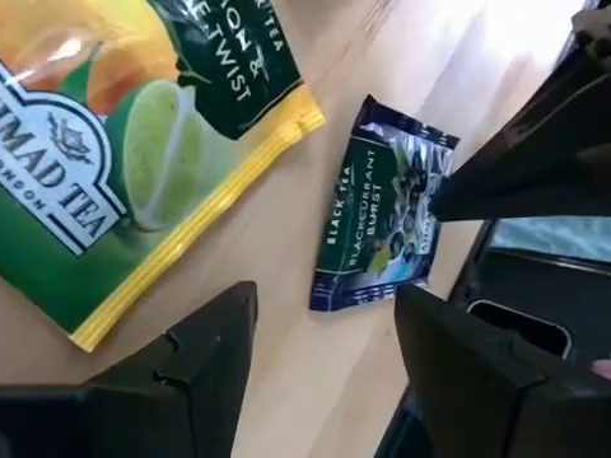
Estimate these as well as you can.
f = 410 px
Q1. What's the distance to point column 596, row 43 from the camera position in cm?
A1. The z-distance from the camera to point column 596, row 43 is 12.0 cm.

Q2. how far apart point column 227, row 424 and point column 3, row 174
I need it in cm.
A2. Straight-line distance, point column 227, row 424 to point column 3, row 174: 5.9 cm.

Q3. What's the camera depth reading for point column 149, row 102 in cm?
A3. From the viewpoint of this photo, point column 149, row 102 is 7.1 cm away.

